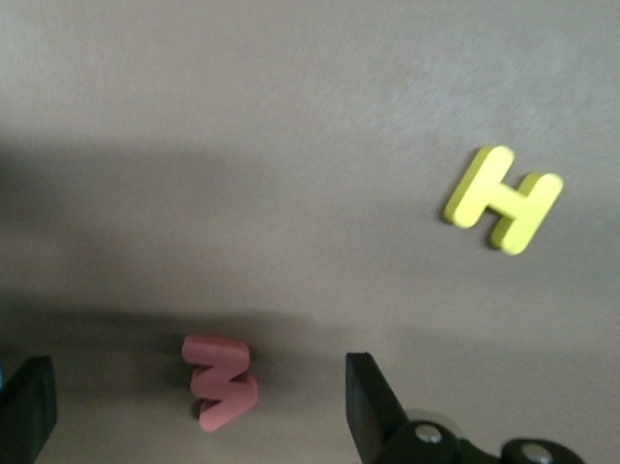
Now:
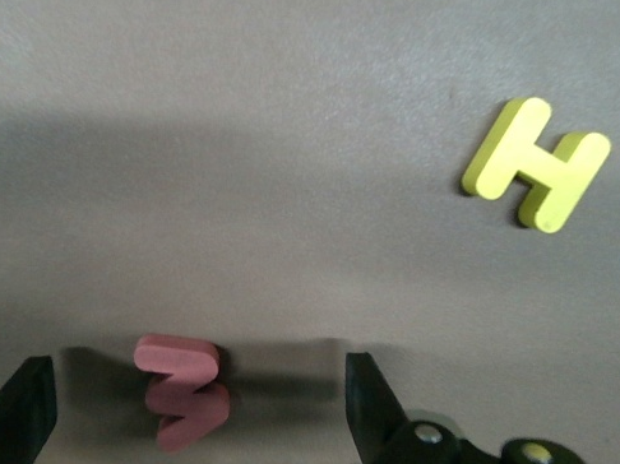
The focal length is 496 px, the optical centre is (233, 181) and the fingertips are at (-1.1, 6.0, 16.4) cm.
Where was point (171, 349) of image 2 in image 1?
[211, 346]
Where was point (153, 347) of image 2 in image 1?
[197, 344]
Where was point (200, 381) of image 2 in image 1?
[235, 372]
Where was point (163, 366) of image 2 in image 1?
[205, 360]
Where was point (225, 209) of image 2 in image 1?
[252, 233]
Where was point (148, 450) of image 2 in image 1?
[194, 427]
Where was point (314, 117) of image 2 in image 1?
[325, 161]
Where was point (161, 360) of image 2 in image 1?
[203, 354]
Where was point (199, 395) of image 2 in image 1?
[234, 383]
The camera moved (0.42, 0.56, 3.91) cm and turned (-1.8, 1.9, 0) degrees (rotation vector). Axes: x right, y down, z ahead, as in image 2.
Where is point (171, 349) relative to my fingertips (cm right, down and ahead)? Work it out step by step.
Match in image 1: (211, 346)
Lens distortion: small
Without the rotation = (211, 346) rotated by (1.8, -1.9, 0) degrees = (195, 329)
Disparity in x = 195 - 171 = 24 px
Pixels from centre = 195 - 233 = -38 px
Depth = (focal length × move right - pixels from centre × move ahead) / disparity = (496 × 0.42 - (-38) × 3.91) / 24 = (208.32 - (-148.58)) / 24 = 356.9 / 24 = 14.9 cm
Right of the camera = (x - centre x) × depth / focal length = (171 - 233) × 14.9 / 496 = -1.9 cm
Down from the camera = (y - centre y) × depth / focal length = (349 - 181) × 14.9 / 496 = 5.0 cm
From the fingertips = (right, down, depth) - fingertips = (-1.9, 5.0, 14.9) - (-1.1, 6.0, 16.4) = (-0.8, -1.0, -1.5) cm
If I closed now, would that point be between the fingertips? maybe
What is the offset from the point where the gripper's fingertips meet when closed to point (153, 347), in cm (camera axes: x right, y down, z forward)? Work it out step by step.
Match in image 1: (197, 344)
Lens distortion: small
Without the rotation = (197, 344) rotated by (1.8, -1.9, 0) degrees = (181, 327)
Disparity in x = 181 - 153 = 28 px
Pixels from centre = 181 - 233 = -52 px
Depth = (focal length × move right - pixels from centre × move ahead) / disparity = (496 × 0.42 - (-52) × 3.91) / 28 = (208.32 - (-203.32)) / 28 = 411.64 / 28 = 14.7 cm
Right of the camera = (x - centre x) × depth / focal length = (153 - 233) × 14.7 / 496 = -2.4 cm
Down from the camera = (y - centre y) × depth / focal length = (347 - 181) × 14.7 / 496 = 4.9 cm
From the fingertips = (right, down, depth) - fingertips = (-2.4, 4.9, 14.7) - (-1.1, 6.0, 16.4) = (-1.3, -1.1, -1.7) cm
If I closed now, would that point be between the fingertips? maybe
